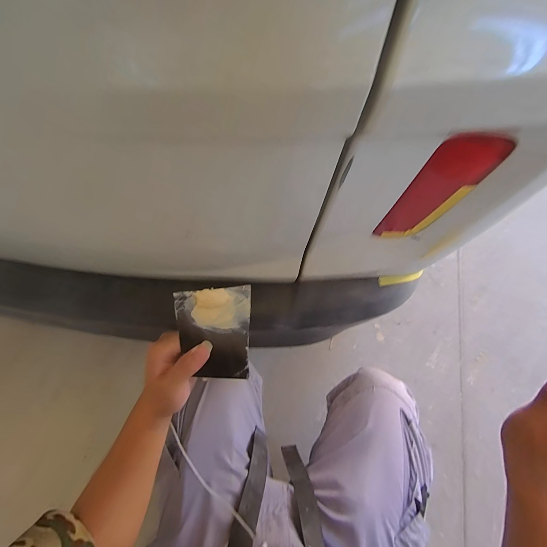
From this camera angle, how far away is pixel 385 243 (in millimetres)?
282

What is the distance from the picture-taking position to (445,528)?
0.697 m

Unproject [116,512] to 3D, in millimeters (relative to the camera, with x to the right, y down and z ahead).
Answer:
(-187, 286, 332)

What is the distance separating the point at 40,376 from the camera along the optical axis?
799 mm

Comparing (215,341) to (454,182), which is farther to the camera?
(215,341)

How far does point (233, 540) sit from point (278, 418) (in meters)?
0.386

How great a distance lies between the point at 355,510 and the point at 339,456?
76 mm

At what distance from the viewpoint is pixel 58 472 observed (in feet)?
2.495

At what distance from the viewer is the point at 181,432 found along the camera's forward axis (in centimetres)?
47.9

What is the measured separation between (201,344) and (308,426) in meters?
0.594

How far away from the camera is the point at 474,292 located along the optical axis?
91.6 cm

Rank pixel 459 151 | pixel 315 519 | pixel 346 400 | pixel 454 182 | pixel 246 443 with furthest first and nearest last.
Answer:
1. pixel 346 400
2. pixel 246 443
3. pixel 315 519
4. pixel 454 182
5. pixel 459 151

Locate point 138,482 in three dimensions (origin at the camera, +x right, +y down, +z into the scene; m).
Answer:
(-0.167, 0.261, 0.347)

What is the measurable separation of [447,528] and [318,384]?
0.438 meters

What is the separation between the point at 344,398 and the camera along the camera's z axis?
583 millimetres

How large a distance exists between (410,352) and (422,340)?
0.053 metres

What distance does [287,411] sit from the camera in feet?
2.608

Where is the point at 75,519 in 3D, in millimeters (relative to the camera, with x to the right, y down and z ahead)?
(-228, 284, 319)

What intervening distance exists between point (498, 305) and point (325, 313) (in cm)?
83.2

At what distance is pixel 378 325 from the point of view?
2.924ft

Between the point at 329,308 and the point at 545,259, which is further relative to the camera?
the point at 545,259

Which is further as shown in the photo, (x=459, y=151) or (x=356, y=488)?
(x=356, y=488)

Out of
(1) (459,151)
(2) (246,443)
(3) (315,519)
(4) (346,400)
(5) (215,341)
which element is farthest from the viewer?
(4) (346,400)
